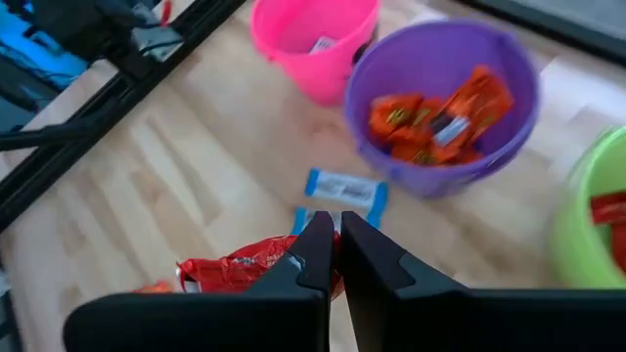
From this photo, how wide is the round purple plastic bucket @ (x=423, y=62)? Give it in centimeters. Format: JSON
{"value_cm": 14.5}
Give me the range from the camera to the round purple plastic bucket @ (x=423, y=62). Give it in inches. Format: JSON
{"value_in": 12.2}
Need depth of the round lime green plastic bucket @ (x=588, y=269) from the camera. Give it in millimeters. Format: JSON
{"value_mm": 197}
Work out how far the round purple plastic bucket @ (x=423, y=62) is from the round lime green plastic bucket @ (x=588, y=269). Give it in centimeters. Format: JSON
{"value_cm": 21.4}
